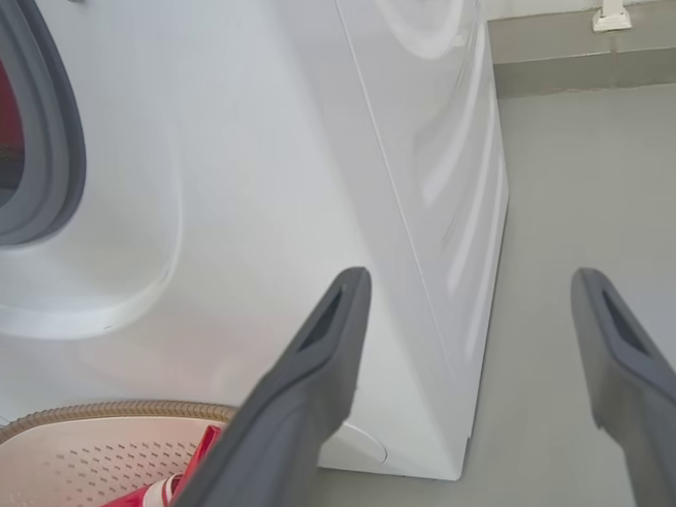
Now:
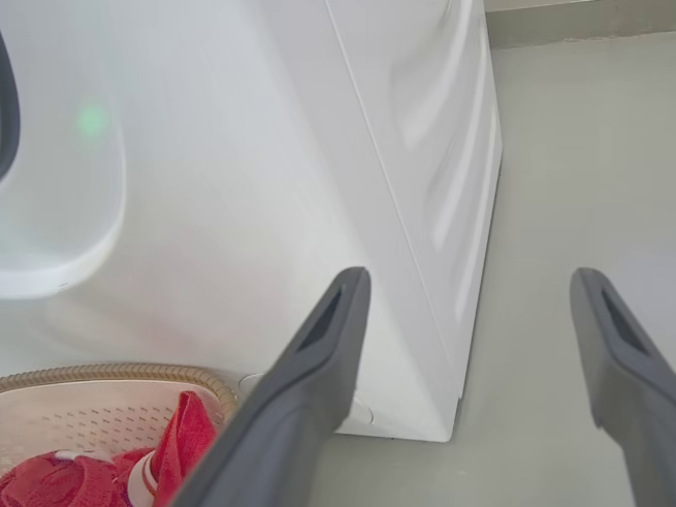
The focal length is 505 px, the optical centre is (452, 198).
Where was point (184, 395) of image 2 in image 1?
[209, 431]
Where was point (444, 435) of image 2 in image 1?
[453, 473]
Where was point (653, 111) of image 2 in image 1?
[653, 159]
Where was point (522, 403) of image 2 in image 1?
[528, 443]
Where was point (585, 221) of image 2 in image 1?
[588, 266]
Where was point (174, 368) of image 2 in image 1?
[202, 406]
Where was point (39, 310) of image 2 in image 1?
[80, 348]
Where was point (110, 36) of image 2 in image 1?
[182, 120]
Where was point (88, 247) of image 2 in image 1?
[133, 292]
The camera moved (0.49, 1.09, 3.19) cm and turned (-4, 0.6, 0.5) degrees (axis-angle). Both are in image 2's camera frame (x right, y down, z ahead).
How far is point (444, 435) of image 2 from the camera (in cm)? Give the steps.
In image 1: (453, 473)
Lens distortion: small
Corrected for the turn = (453, 473) rotated by (4, -0.6, -0.5) degrees = (450, 429)
Parallax in x = 450 - 444 = 6 px, too small to triangulate
Depth by eye ≈ 36.9 cm
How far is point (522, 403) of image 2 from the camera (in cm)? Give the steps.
In image 1: (528, 443)
Lens distortion: small
Corrected for the turn = (528, 443) rotated by (4, -0.6, -0.5) degrees = (522, 400)
Parallax in y = 400 - 403 = -3 px, too small to triangulate
Depth by eye ≈ 41.4 cm
